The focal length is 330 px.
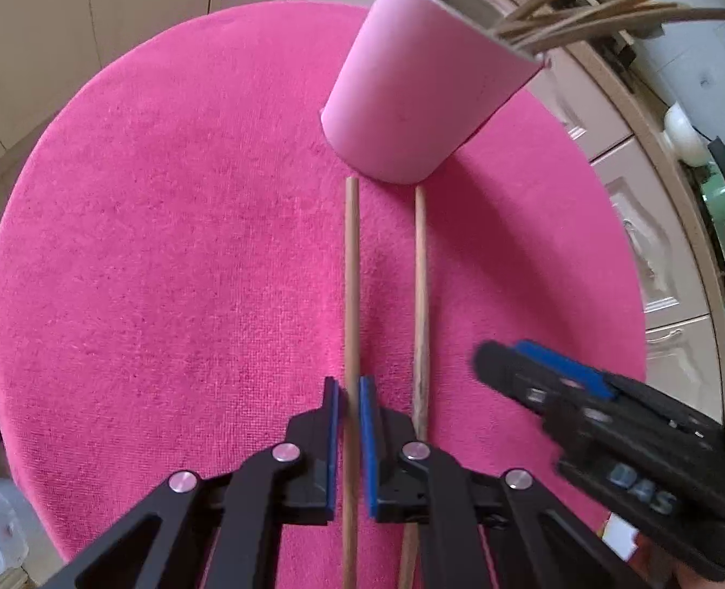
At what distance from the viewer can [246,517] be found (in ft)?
0.17

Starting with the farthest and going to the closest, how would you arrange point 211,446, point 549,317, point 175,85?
1. point 549,317
2. point 175,85
3. point 211,446

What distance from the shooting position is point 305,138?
0.17 meters

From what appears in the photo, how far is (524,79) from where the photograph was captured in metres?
0.11

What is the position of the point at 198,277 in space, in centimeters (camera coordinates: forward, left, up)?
(13.3, 7.1, 0.8)

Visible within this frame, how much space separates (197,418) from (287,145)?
14.4 centimetres

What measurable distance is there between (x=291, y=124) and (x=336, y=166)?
0.04 m

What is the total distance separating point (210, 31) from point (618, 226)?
46.1 centimetres

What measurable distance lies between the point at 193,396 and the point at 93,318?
0.190 ft

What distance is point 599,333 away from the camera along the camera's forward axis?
237mm

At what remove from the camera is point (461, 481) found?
6.7 centimetres

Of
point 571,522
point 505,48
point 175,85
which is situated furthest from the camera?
point 175,85

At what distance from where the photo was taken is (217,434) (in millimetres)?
119

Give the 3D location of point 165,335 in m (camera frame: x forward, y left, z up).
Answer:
(0.121, 0.082, -0.017)

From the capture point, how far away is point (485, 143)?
235 mm

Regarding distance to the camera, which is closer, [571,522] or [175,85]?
[571,522]

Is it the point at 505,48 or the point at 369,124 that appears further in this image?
the point at 369,124

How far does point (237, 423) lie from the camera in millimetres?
124

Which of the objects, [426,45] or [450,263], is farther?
[450,263]

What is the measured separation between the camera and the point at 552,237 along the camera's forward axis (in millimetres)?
238

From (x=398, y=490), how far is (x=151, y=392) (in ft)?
0.35

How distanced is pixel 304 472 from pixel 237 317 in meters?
0.08

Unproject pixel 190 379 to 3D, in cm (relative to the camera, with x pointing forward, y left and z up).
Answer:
(12.1, 7.1, -3.5)
